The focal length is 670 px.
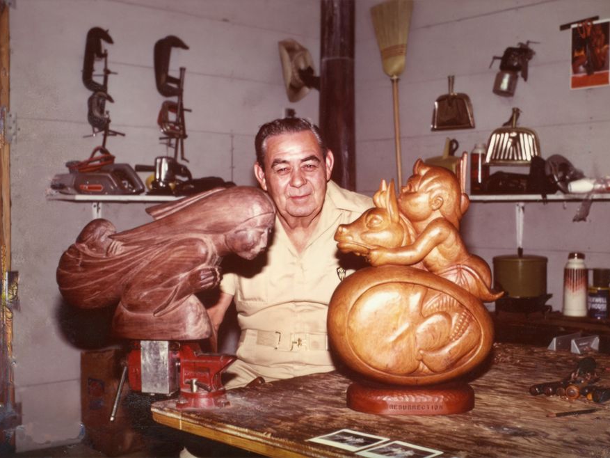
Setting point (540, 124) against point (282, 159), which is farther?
point (540, 124)

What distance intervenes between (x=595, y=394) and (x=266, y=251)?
60.6 inches

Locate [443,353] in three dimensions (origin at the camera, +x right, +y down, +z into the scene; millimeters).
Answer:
(403, 361, 1957)

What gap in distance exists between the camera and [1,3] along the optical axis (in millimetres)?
4315

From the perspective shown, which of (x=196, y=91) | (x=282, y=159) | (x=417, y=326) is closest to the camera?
(x=417, y=326)

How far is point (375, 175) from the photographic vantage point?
6.05 metres

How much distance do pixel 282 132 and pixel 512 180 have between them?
2.54 metres

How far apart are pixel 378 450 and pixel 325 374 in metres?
0.81

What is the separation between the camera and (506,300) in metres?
4.46

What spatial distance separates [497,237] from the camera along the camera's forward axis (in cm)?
519

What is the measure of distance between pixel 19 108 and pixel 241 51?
1986mm

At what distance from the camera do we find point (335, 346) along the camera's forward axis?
2036 millimetres

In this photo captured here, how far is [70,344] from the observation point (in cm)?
468

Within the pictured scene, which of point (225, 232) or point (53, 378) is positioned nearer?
point (225, 232)

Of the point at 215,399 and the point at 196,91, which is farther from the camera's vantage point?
the point at 196,91

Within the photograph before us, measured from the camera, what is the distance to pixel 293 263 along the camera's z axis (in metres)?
3.05

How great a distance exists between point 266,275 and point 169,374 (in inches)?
40.3

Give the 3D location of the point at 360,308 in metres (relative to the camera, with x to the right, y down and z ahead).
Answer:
(0.16, 0.23, 1.97)

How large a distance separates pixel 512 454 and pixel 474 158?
12.1ft

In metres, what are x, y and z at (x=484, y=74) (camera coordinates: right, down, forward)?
(1.40, -1.20, 5.23)

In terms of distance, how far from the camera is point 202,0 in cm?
541

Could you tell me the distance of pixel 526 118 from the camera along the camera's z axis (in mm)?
4993

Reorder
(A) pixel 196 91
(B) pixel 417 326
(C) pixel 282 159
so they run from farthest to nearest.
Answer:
(A) pixel 196 91 > (C) pixel 282 159 > (B) pixel 417 326
